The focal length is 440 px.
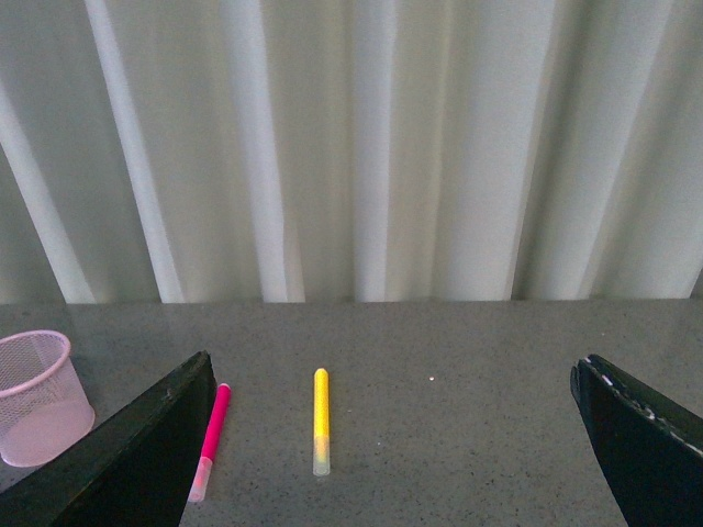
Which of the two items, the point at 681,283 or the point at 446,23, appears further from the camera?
the point at 681,283

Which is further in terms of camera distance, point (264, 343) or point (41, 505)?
point (264, 343)

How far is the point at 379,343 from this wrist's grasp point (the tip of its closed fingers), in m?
0.470

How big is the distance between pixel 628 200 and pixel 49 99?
76.7 centimetres

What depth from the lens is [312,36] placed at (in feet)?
1.682

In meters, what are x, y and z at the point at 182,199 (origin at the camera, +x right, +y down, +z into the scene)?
(-0.228, -0.094, 0.588)

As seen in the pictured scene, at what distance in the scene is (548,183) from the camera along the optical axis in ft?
1.986

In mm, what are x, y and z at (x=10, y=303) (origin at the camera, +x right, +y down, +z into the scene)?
(-524, 53, 664)

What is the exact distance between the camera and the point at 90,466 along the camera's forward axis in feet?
0.210

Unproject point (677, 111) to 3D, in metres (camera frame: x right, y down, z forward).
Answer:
(0.403, -0.195, 0.537)

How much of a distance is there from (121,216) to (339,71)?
391 mm

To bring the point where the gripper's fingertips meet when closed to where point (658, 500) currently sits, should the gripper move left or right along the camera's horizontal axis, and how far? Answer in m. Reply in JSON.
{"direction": "right", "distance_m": 0.046}

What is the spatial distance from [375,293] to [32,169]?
475 mm

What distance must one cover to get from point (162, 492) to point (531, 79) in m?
0.532

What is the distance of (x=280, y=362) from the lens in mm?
533

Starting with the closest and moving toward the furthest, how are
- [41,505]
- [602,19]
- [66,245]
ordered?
1. [41,505]
2. [602,19]
3. [66,245]

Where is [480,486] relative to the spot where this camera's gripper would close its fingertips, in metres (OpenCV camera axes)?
(0.106, 0.170, 0.283)

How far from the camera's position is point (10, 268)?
0.655 meters

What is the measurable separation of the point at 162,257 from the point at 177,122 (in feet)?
0.620

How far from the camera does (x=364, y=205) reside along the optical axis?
59.2 cm

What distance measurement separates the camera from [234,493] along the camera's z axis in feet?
1.253

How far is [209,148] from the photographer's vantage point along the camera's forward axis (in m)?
0.588

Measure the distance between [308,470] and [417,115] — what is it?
1.381ft

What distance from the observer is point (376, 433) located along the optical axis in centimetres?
43.7

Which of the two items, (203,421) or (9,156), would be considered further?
(9,156)

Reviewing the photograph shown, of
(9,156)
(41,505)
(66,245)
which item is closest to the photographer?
(41,505)

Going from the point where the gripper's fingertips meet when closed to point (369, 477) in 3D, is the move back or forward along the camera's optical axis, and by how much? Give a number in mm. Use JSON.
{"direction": "forward", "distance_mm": 293}
